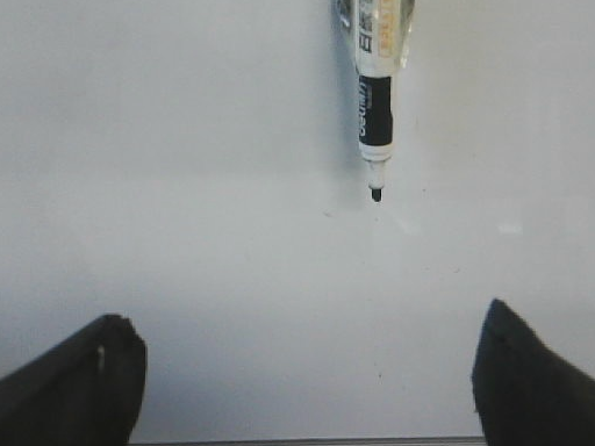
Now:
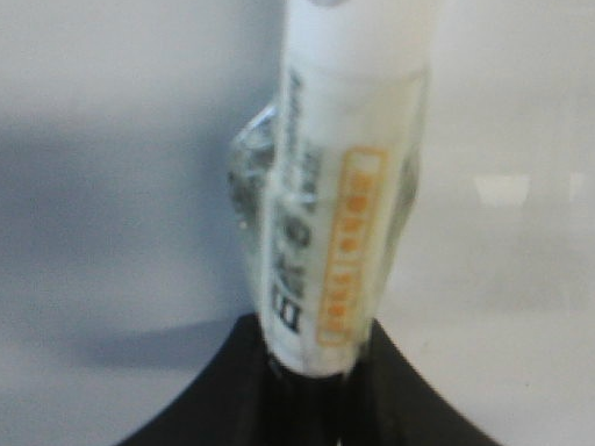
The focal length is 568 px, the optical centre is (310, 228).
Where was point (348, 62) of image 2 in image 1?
out of view
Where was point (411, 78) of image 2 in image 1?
out of view
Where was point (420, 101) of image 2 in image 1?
out of view
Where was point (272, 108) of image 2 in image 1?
out of view
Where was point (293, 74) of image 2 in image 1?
out of view
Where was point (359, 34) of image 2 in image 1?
out of view
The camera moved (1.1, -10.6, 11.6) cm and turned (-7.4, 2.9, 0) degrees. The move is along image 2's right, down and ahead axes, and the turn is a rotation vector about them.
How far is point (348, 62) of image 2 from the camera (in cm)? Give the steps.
Match in image 1: out of view, so can't triangulate
Depth by eye ≈ 7.8 cm
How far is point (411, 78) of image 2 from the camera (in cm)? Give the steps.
Match in image 1: out of view, so can't triangulate
Depth by eye ≈ 8.5 cm
